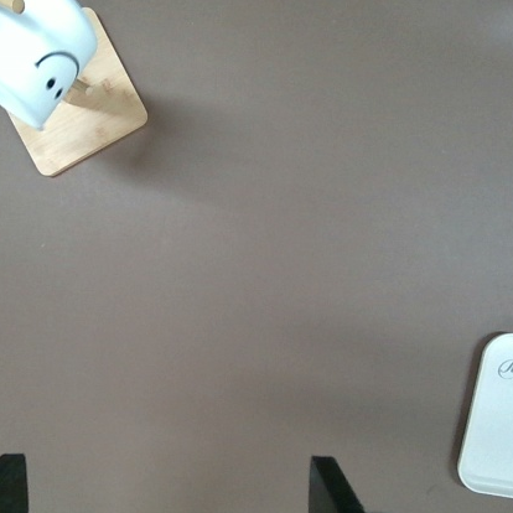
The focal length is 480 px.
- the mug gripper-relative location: left 11.1cm; up 21.5cm; forward 18.7cm
